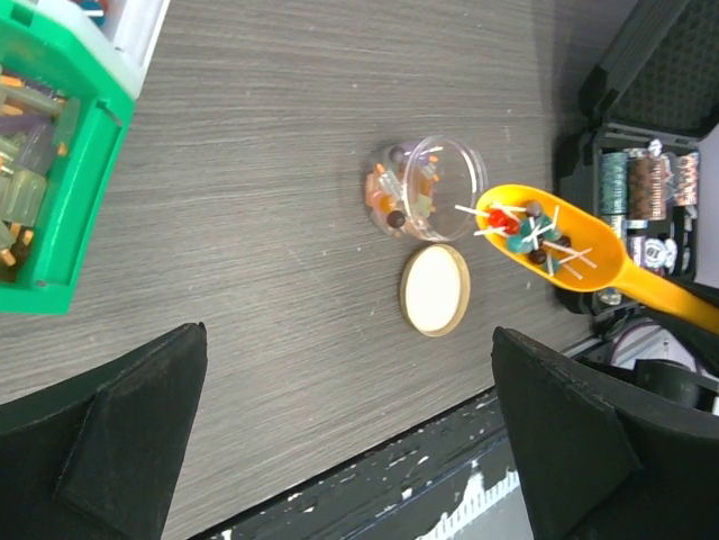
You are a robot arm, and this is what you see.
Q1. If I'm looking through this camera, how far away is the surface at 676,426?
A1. 6.9cm

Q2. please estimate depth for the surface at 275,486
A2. 36.5cm

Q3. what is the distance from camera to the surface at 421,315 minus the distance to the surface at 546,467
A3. 34.1cm

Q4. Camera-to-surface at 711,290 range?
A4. 36.0cm

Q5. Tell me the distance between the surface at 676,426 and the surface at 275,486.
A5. 34.6cm

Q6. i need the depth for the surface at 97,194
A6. 25.0cm

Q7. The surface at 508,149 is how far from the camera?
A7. 52.3cm

